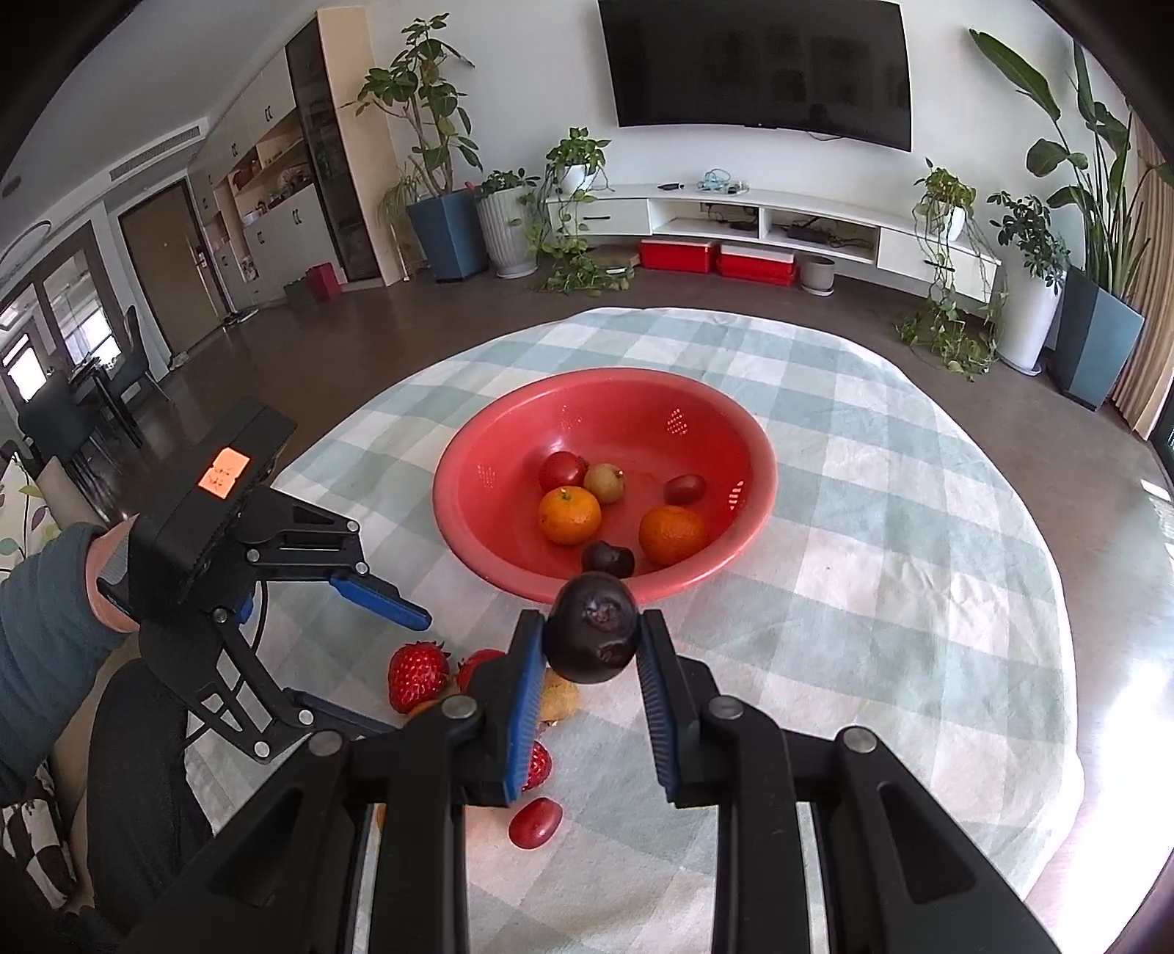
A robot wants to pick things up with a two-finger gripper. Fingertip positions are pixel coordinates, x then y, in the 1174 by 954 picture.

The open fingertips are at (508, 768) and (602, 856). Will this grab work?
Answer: No

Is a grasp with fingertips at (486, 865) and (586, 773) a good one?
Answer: Yes

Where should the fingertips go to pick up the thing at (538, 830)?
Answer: [[497, 801], [583, 847]]

